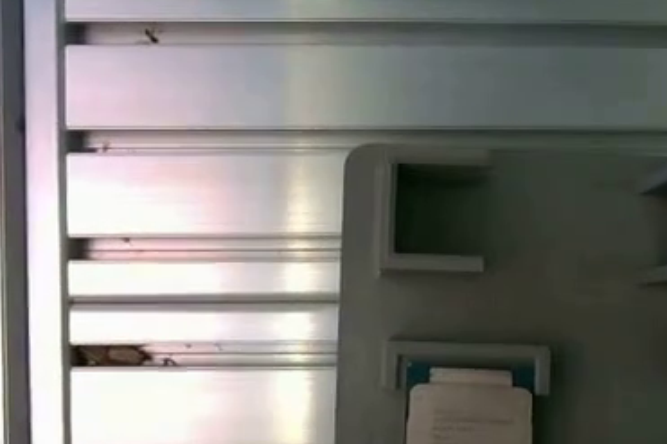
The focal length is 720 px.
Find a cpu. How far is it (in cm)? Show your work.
Position in the image: (468, 437)
Edge pixels: (405, 436), (530, 440)
Apparent size = sqrt((530 - 405)**2 + (440 - 436)**2) = 125 px
Physical size ~ 4.3 cm
Depth = focal length * physical size / apparent size = 720 * 4.3 / 125 = 24.8 cm
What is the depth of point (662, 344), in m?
0.26
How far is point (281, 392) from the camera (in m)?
0.26
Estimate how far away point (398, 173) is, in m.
0.23
